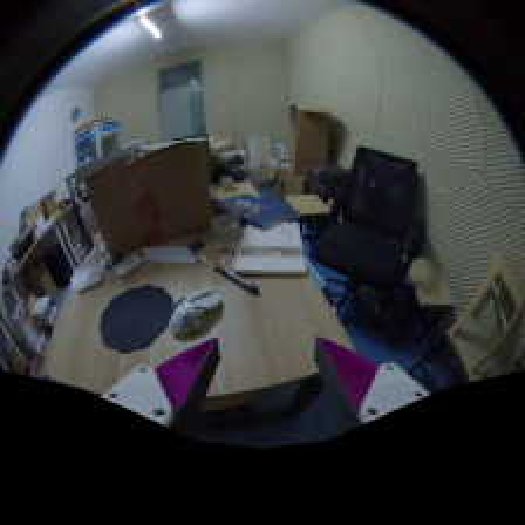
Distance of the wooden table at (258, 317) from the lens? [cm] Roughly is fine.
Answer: 40 centimeters
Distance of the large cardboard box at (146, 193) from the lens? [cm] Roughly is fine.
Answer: 53 centimeters
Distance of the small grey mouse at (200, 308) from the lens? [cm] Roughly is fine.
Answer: 38 centimeters
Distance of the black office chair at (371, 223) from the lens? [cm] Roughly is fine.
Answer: 121 centimeters
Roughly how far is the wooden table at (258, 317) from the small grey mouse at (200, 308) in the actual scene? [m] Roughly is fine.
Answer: 0.12 meters
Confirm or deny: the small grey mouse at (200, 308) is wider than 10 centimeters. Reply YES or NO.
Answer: NO
